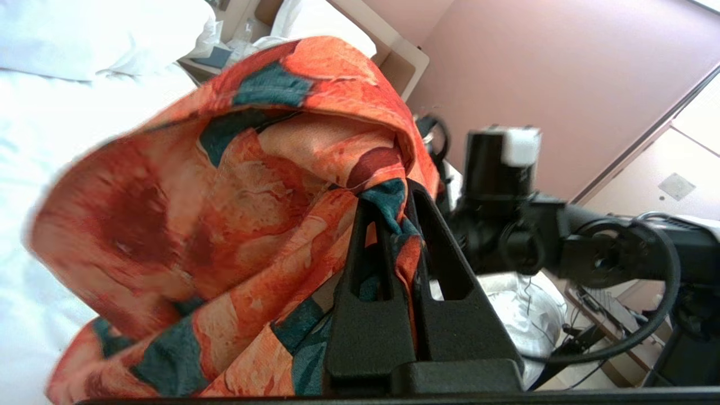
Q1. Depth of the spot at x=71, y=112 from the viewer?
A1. That's 25.6 inches.

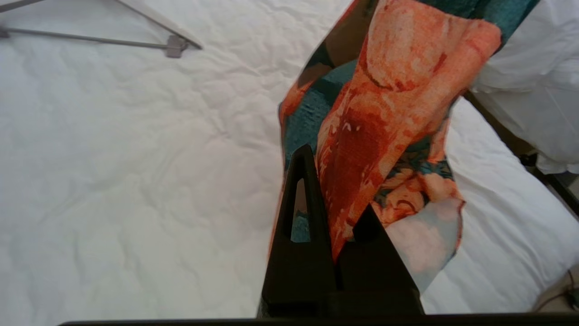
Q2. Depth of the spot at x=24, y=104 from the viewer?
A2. That's 20.6 inches.

